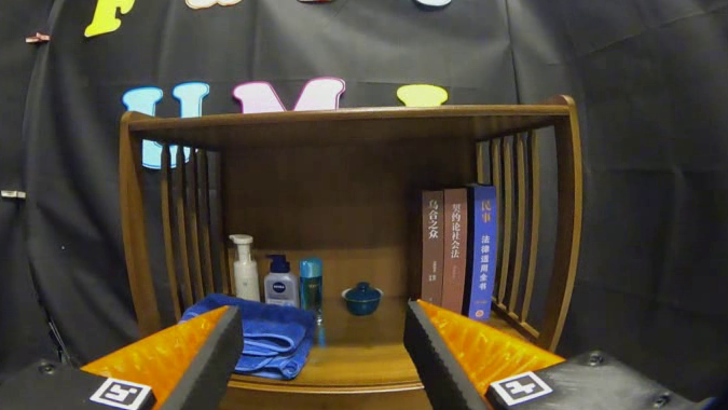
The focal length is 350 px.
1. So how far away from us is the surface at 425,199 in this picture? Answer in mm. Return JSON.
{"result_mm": 561}
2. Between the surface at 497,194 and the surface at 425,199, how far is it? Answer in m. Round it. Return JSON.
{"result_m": 0.15}
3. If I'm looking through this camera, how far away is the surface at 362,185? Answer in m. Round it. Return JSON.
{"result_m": 0.71}
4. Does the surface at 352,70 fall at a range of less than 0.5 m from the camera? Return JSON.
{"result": false}
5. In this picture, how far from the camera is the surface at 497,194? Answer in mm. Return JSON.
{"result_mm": 604}
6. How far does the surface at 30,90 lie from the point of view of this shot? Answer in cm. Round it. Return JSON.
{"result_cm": 80}
